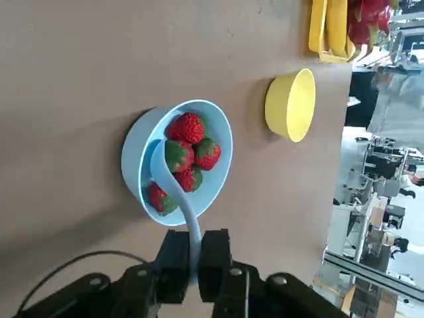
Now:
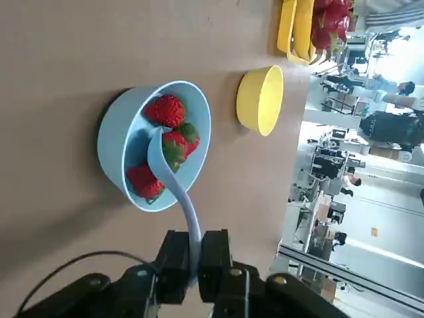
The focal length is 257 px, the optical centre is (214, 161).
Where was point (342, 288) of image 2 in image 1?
[406, 301]
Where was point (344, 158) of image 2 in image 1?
[402, 156]
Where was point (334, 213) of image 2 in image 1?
[391, 217]
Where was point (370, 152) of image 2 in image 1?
out of view
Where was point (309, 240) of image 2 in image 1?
[362, 246]
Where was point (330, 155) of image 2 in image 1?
[386, 152]
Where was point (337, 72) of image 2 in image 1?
[390, 62]
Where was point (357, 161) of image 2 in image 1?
[419, 158]
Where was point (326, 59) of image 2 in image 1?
[368, 53]
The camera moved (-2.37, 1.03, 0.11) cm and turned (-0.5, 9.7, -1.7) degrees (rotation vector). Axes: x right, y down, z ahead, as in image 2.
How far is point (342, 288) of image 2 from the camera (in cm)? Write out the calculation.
In image 1: (406, 301)
Lens distortion: small
Without the rotation = (406, 301) rotated by (0.5, -9.7, 1.7) degrees = (341, 289)
Parallax in x = 341 - 342 = -1 px, too small to triangulate
Estimated depth: about 406.9 cm
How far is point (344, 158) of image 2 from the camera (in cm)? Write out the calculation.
In image 1: (402, 156)
Lens distortion: small
Without the rotation = (402, 156) rotated by (0.5, -9.7, 1.7) degrees = (342, 159)
Parallax in x = 342 - 344 = -2 px, too small to triangulate
Estimated depth: about 553.4 cm
